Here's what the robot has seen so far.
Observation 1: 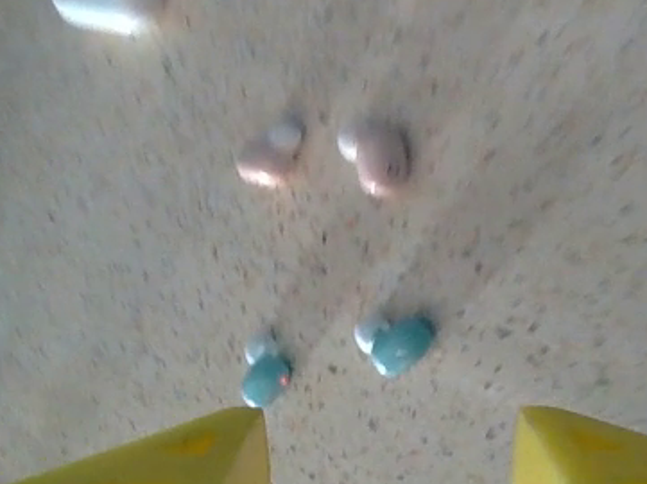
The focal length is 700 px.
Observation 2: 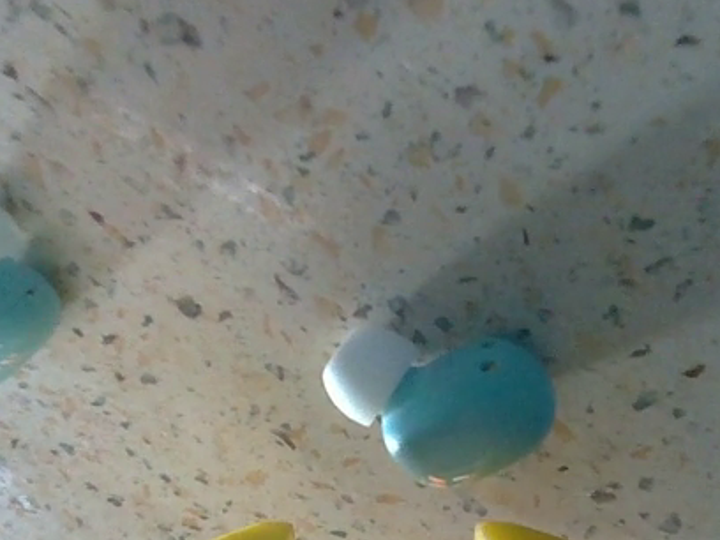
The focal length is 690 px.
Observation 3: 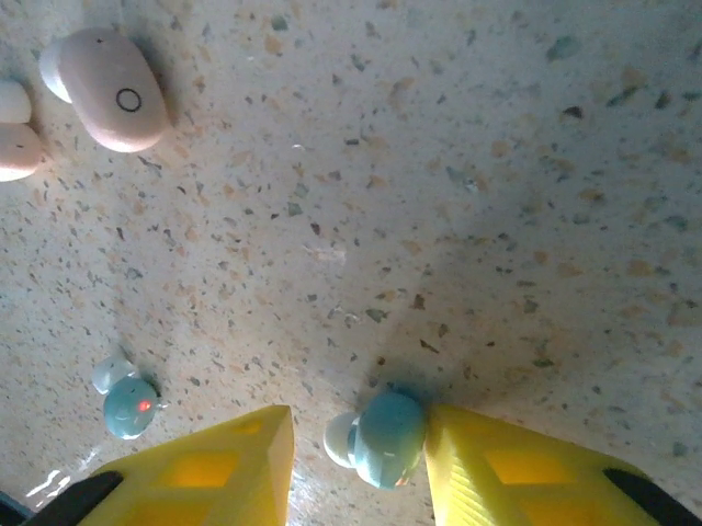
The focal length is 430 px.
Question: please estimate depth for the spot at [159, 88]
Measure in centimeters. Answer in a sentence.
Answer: The spot at [159, 88] appears at a camera distance of 8.0 cm.

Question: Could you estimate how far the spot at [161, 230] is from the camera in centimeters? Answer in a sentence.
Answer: The camera sees the spot at [161, 230] at a depth of 10.3 cm.

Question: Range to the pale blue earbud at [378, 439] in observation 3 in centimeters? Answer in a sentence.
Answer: The pale blue earbud at [378, 439] in observation 3 lies at roughly 8.4 cm from the camera.

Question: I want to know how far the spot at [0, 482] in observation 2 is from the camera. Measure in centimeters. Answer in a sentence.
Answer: The z-distance from the camera to the spot at [0, 482] in observation 2 is 12.7 cm.

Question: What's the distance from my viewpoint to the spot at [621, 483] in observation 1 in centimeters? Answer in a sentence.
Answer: Along the camera's viewing axis, the spot at [621, 483] in observation 1 is 6.9 cm out.

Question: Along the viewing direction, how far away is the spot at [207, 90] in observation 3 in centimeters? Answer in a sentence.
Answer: The spot at [207, 90] in observation 3 lies at roughly 8.0 cm from the camera.

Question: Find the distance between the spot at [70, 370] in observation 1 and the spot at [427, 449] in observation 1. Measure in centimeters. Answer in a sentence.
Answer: Measured point to point, the spot at [70, 370] in observation 1 and the spot at [427, 449] in observation 1 are 20.7 cm apart.

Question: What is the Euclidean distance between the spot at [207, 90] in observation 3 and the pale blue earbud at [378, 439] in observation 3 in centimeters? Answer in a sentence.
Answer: The 3D distance between the spot at [207, 90] in observation 3 and the pale blue earbud at [378, 439] in observation 3 comes to 7.4 cm.

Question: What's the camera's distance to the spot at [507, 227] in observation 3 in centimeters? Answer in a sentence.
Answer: From where the picture was taken, the spot at [507, 227] in observation 3 is about 6.8 cm away.

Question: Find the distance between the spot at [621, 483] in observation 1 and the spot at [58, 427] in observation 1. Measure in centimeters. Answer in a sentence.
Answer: The distance from the spot at [621, 483] in observation 1 to the spot at [58, 427] in observation 1 is 36.5 cm.

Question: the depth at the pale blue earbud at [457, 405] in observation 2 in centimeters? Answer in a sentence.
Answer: Measured from the camera, the pale blue earbud at [457, 405] in observation 2 is 7.9 cm away.

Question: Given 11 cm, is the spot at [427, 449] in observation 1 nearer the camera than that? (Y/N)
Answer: N.

